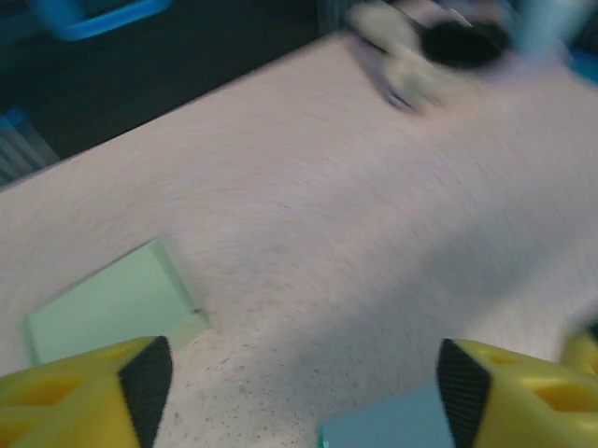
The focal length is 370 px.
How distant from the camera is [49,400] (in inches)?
2.75

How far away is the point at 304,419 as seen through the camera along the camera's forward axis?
12.92 inches

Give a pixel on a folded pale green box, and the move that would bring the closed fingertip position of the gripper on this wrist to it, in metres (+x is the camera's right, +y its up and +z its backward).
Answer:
[103,308], offset (-0.194, -0.050, -0.263)

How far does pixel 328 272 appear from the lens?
40.7cm

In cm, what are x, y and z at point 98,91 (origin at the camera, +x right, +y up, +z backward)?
(-27.4, 18.1, -49.2)

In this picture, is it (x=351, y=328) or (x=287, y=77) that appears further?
(x=287, y=77)

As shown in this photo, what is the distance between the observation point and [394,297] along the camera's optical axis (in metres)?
0.39

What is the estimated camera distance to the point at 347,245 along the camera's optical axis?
1.391ft

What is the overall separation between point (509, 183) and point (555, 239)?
0.09 metres

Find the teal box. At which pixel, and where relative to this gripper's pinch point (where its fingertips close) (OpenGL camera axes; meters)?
[392, 427], offset (0.082, -0.147, -0.226)

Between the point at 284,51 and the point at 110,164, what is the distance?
0.34 m

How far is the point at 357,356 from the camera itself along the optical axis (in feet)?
1.17

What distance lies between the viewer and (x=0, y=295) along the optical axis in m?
0.42

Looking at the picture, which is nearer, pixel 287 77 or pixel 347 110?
pixel 347 110

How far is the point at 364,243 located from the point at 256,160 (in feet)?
0.63

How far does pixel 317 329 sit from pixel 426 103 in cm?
35.3

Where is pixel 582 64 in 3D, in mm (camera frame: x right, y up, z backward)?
(448, 251, -569)

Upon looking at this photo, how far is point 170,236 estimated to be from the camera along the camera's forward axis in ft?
1.46

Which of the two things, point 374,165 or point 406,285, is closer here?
point 406,285
